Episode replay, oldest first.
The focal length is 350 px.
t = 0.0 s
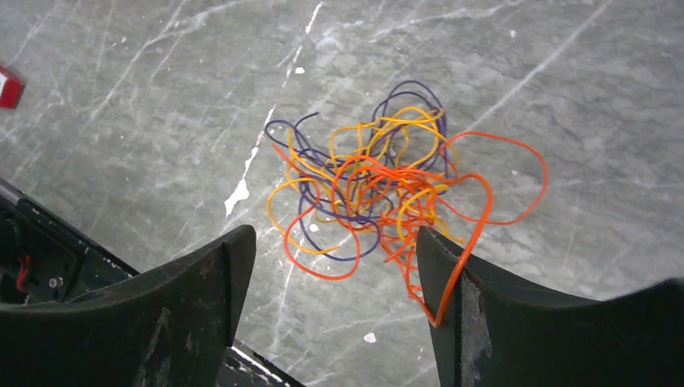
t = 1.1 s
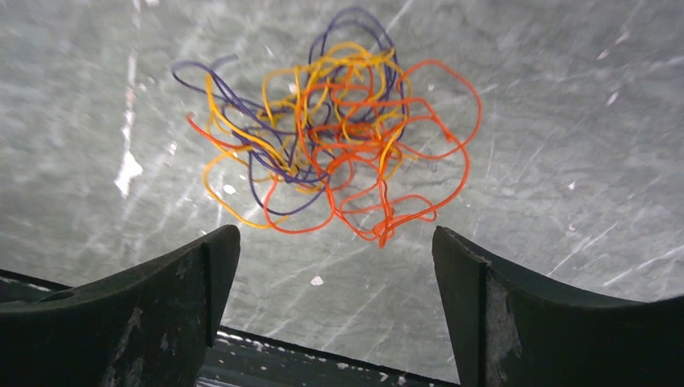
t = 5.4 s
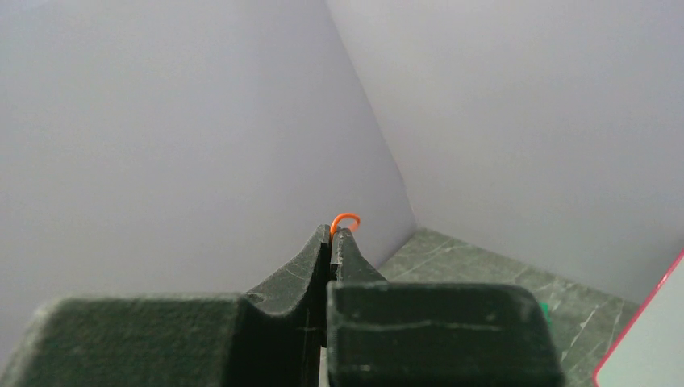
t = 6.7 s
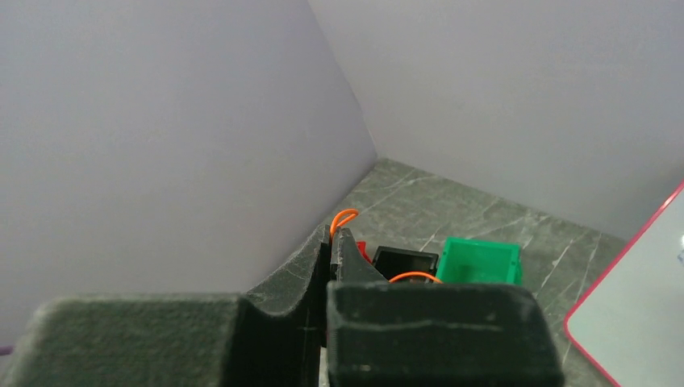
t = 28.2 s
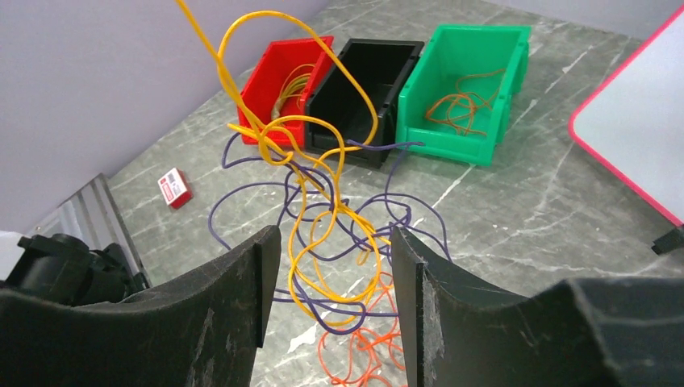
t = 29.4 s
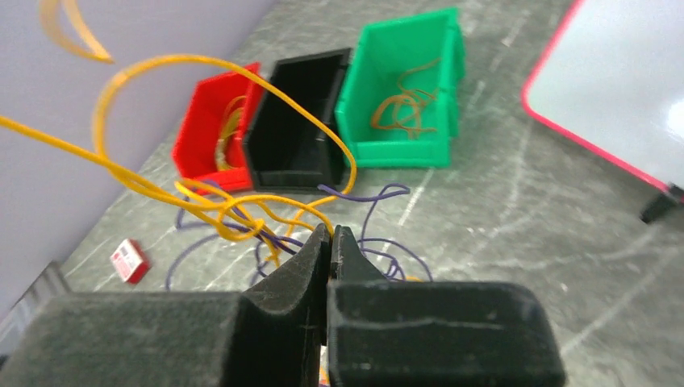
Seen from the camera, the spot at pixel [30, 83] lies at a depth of 20 inches.
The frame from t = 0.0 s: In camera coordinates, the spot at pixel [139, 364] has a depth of 3 inches.
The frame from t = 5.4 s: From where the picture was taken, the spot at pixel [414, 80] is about 30 inches away.
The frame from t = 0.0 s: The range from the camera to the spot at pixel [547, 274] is 10 inches.
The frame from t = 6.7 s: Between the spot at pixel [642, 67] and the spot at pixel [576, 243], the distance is 13 inches.
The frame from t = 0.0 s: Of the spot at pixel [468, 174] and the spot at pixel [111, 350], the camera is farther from the spot at pixel [468, 174].
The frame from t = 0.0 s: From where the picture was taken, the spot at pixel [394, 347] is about 12 inches away.
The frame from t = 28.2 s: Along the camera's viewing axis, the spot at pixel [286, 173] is 21 inches out.
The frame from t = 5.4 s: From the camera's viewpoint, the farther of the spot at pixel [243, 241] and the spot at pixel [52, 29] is the spot at pixel [243, 241].
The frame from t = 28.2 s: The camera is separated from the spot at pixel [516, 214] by 15 inches.
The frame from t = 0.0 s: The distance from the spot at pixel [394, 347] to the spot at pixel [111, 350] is 11 inches.
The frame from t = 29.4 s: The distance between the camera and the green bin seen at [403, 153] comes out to 15 inches.
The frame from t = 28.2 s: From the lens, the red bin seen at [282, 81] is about 24 inches away.
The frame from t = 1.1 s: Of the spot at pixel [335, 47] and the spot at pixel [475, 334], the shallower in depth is the spot at pixel [475, 334].
